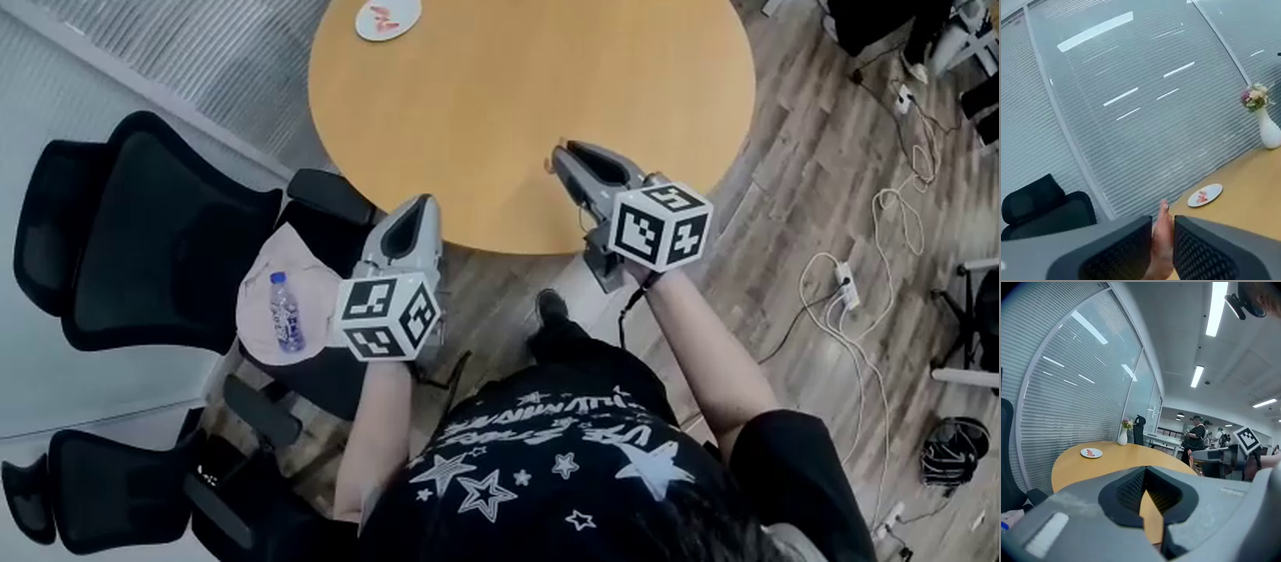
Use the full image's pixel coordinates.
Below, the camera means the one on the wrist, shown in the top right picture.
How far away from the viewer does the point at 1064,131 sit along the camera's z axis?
93.1 centimetres

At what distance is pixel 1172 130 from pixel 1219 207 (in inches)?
19.33

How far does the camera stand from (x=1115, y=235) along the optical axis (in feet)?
0.271

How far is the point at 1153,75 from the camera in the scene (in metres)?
0.945

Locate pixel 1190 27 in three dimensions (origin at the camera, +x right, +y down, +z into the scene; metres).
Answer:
(0.312, -0.745, 0.952)

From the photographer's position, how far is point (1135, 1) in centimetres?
98.0

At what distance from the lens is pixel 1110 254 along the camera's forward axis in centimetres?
7.2

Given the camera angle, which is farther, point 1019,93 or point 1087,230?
point 1019,93

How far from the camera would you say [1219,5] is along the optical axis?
0.955 meters

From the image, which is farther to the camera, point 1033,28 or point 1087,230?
point 1033,28

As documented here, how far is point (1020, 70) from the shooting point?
0.979 meters

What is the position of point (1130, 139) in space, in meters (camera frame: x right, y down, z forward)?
(-0.059, -0.003, 0.932)

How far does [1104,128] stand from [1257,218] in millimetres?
819

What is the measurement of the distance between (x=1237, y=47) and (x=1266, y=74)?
26.6 cm

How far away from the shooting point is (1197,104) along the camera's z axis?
3.035 ft

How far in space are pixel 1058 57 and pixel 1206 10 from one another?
1053 mm

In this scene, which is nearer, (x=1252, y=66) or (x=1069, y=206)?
(x=1069, y=206)
